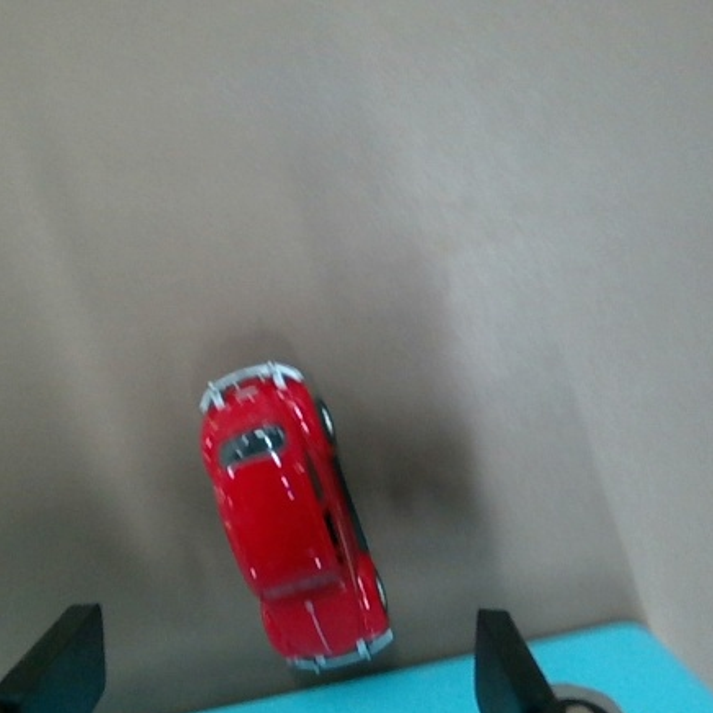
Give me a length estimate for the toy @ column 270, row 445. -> That's around 11.5 cm.
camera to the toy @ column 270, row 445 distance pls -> It's 21.6 cm away.
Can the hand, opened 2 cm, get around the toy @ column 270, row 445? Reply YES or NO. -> NO
